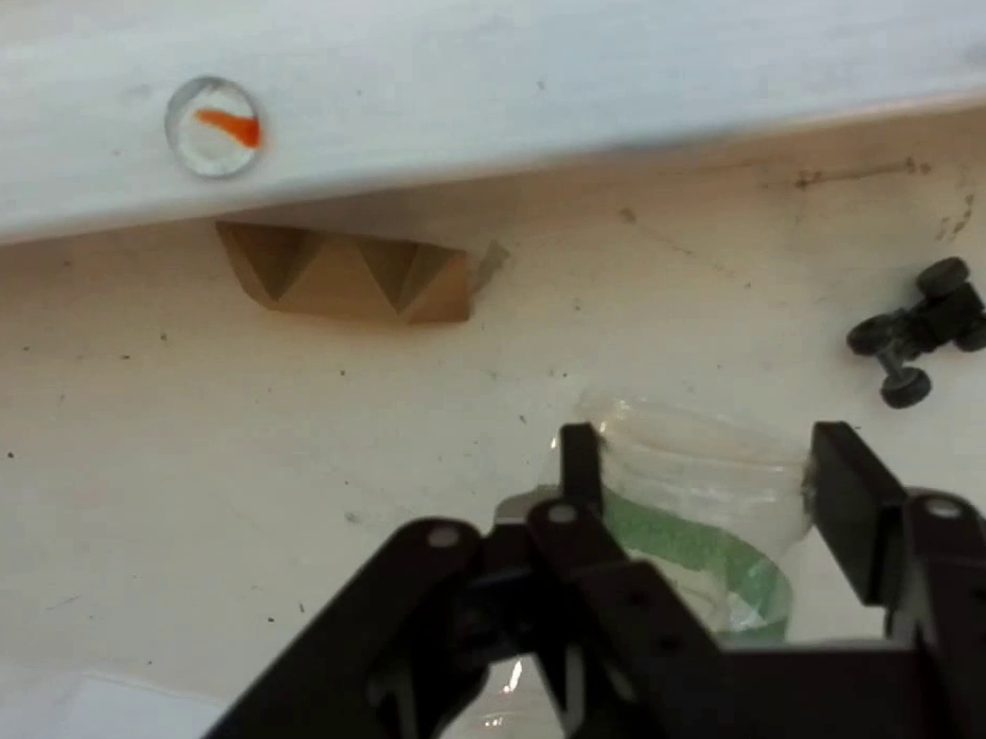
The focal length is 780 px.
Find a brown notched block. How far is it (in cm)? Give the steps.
Position in the image: (312, 272)
Opposite edges: (231, 263), (468, 289)
Size in the image = √((468 - 231)² + (289 - 263)²) = 238 px
True size ≈ 6.2 cm
Depth = focal length · true size / size in the image = 780 · 6.2 / 238 = 20.3 cm
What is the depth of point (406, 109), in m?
0.142
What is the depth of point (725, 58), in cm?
14.0
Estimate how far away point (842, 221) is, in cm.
21.7
